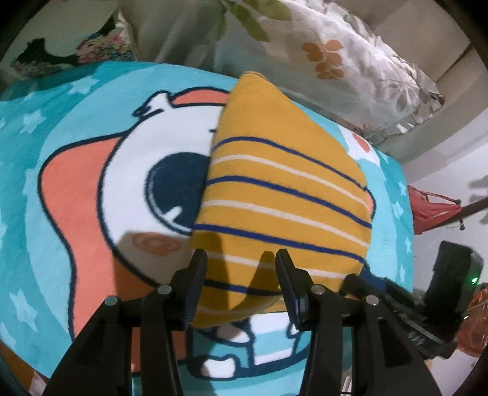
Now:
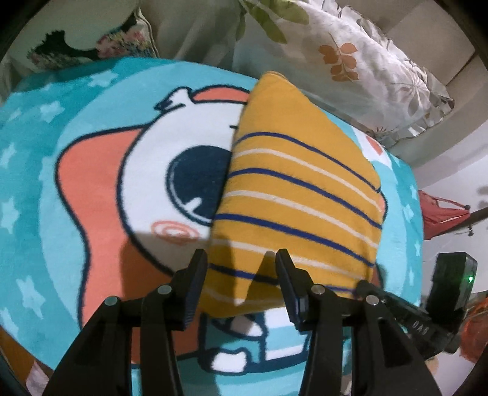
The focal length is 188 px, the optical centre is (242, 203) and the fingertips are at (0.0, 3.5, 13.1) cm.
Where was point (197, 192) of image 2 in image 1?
[176, 200]
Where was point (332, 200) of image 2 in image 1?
[315, 203]
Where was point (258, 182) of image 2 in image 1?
[235, 191]
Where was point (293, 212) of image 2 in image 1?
[272, 219]
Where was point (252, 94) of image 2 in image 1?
[230, 96]
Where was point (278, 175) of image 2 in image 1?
[256, 182]
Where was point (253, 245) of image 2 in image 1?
[233, 255]
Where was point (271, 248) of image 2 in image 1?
[251, 257]
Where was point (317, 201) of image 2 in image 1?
[298, 206]
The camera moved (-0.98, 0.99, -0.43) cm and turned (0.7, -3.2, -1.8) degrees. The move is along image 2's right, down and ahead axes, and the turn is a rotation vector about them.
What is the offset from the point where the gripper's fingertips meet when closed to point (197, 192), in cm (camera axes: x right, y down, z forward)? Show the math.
In image 1: (176, 200)
Lens distortion: small
With the camera's turn undone = (176, 200) rotated by (-0.7, 3.2, 1.8) degrees = (188, 200)
Parallax in x = 188 - 197 = -9 px, too small to triangulate
Estimated depth ~ 19.2 cm
Right of the camera = (x - centre x) * depth / focal length = (197 - 242) * 19.2 / 188 = -4.6 cm
Down from the camera = (y - centre y) * depth / focal length = (192 - 203) * 19.2 / 188 = -1.1 cm
From the fingertips = (right, down, depth) - fingertips = (-4.6, -1.1, 19.2) - (0.0, 3.5, 13.1) = (-4.6, -4.6, 6.1) cm
Between the fingers? no
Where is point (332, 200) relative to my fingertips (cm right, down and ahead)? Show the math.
In image 1: (315, 203)
Lens distortion: small
With the camera's turn undone = (315, 203) rotated by (-0.7, 3.2, 1.8) degrees = (327, 208)
Parallax in y = 208 - 200 = 8 px, too small to triangulate
Estimated depth ~ 16.0 cm
Right of the camera ~ 8.4 cm
Down from the camera ~ -0.3 cm
From the fingertips = (right, down, depth) - fingertips = (8.4, -0.3, 16.0) - (0.0, 3.5, 13.1) = (8.4, -3.8, 2.9) cm
Between the fingers? no
